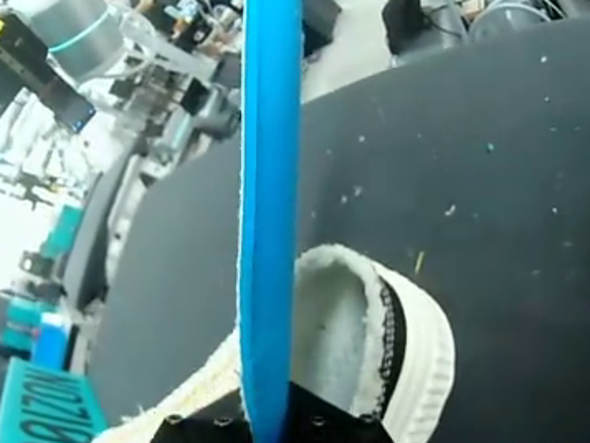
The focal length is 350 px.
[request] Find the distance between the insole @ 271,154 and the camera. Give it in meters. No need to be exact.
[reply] about 0.07 m
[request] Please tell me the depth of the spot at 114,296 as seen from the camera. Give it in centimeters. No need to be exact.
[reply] about 54 cm
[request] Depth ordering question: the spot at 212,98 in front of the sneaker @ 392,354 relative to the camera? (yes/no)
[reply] no
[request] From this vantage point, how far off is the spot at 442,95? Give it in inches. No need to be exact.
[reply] about 7 in
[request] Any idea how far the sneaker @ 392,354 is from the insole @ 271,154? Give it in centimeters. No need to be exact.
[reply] about 7 cm
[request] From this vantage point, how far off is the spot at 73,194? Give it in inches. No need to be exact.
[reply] about 108 in
